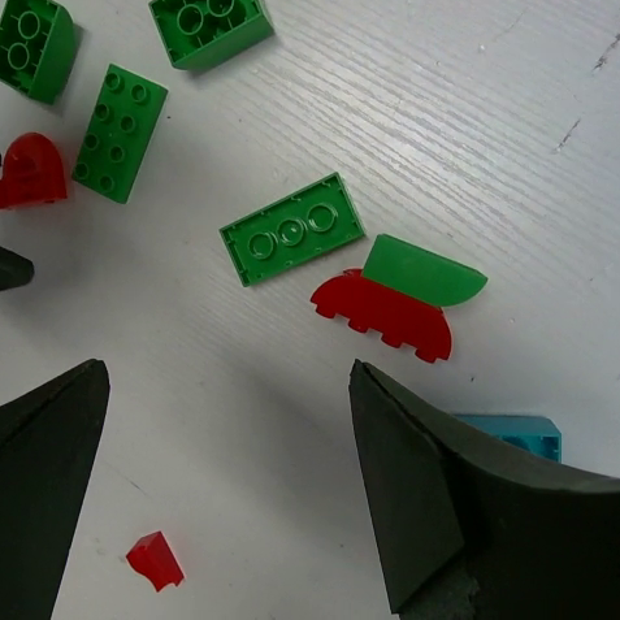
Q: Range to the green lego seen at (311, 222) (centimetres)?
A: about 24.1 cm
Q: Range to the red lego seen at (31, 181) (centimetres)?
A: about 27.6 cm
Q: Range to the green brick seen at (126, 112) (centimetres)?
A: about 26.0 cm
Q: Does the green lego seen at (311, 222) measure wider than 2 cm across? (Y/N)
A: Y
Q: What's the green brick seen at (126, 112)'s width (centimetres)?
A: about 3.3 cm
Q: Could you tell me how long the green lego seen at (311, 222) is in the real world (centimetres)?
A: about 6.3 cm
